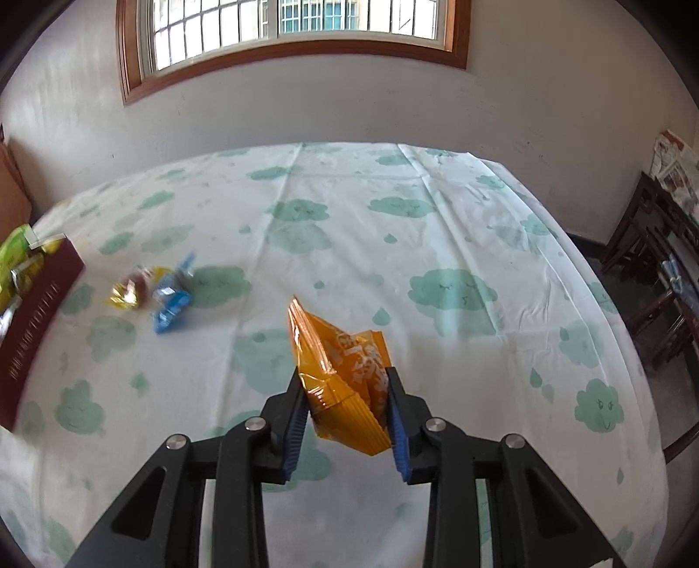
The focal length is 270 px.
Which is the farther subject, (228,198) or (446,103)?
(446,103)

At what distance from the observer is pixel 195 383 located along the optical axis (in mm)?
137

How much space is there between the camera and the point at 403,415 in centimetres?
7.9

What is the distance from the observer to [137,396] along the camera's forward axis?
0.13 m

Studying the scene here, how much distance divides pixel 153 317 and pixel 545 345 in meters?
0.29

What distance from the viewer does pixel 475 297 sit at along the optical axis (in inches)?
7.21

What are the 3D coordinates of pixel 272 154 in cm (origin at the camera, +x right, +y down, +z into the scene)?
(-11.7, -24.1, 38.2)

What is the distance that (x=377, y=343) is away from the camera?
0.12m

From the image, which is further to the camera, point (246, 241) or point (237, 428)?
point (246, 241)

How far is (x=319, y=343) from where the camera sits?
97 millimetres

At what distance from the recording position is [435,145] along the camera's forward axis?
0.95 m

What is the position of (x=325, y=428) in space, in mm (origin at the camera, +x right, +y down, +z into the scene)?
(-7, 47, 92)

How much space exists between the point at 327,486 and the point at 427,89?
1.19m

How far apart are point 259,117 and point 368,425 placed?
1.17 m

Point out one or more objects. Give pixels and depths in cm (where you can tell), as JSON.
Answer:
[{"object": "tin", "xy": [35, 315]}, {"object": "blue-wrapped candy", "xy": [173, 297], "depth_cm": 15.4}, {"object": "orange snack packet", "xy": [345, 376], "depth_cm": 9.5}, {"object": "yellow-wrapped candy", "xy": [129, 291], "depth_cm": 15.8}, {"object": "desk", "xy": [437, 245], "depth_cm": 22.2}]

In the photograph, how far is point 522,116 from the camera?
773 mm

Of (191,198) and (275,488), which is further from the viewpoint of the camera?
(191,198)

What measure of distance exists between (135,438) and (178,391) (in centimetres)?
4.6
